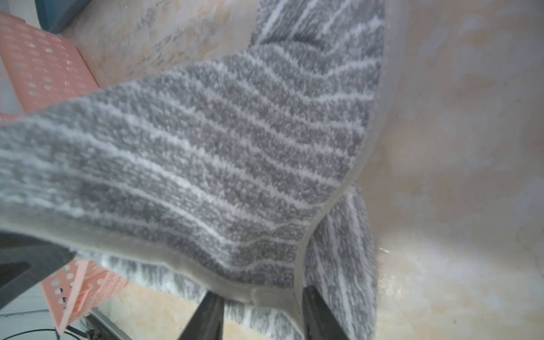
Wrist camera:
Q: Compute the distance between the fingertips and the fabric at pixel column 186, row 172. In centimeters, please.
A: 6 cm
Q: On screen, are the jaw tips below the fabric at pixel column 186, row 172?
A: yes
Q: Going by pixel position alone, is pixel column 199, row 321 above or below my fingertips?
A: below
